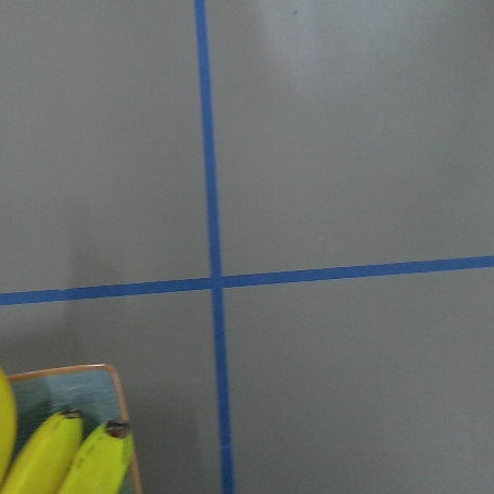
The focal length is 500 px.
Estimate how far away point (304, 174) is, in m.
0.460
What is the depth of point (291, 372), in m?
0.435
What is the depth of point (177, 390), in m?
0.430
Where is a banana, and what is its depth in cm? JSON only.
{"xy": [43, 460], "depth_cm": 35.2}
